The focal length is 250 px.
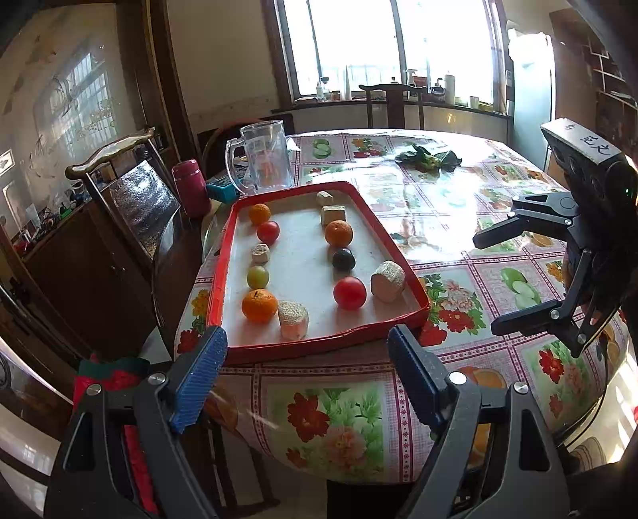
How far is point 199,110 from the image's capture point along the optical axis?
5.024 feet

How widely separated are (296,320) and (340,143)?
0.533 m

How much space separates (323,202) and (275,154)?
0.415 ft

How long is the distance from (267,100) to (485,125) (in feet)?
5.555

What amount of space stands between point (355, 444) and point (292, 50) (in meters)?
2.105

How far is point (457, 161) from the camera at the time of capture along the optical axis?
19.45 inches

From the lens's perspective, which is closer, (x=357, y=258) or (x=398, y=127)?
(x=357, y=258)

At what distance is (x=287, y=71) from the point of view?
1.374 m

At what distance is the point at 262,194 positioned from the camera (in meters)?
0.415

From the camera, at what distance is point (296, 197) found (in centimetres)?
42.2

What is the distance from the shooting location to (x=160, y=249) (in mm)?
456

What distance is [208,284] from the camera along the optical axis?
301 mm

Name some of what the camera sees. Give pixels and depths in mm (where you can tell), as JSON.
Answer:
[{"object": "red flask", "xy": [190, 188], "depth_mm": 495}, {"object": "red-rimmed tray", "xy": [319, 343], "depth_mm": 188}, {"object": "dark plum", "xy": [343, 260], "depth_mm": 272}, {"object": "floral tablecloth", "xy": [459, 224], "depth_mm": 328}, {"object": "clear glass mug", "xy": [263, 162]}, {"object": "green fruit", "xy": [257, 276], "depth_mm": 268}]

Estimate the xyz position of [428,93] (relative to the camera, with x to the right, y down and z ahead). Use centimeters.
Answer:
(89.0, -122.4, 131.5)

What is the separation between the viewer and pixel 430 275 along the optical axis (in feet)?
0.850

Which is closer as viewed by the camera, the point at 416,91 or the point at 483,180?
the point at 483,180

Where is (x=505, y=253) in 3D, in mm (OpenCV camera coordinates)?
(281, -11, 263)

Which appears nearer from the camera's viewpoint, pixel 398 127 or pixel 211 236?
pixel 211 236
